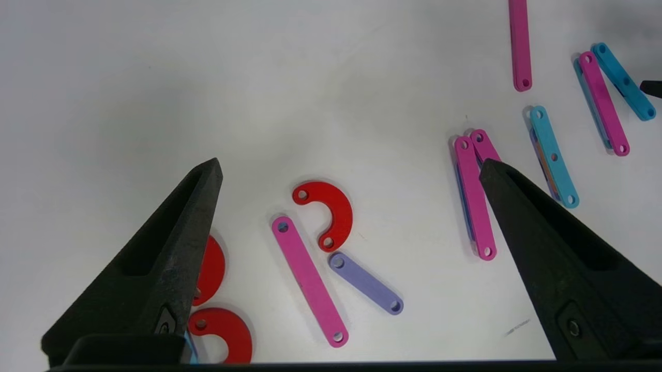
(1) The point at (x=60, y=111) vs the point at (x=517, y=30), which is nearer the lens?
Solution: point at (x=60, y=111)
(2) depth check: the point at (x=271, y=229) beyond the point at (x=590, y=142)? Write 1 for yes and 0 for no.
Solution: 0
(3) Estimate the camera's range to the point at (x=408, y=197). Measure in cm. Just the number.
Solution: 33.7
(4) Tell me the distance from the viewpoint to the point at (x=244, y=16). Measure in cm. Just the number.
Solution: 31.7
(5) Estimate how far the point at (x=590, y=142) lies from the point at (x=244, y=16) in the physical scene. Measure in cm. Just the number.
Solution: 41.0
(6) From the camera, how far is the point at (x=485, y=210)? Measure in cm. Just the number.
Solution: 34.2
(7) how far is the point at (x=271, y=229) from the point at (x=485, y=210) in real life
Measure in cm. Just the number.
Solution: 21.8
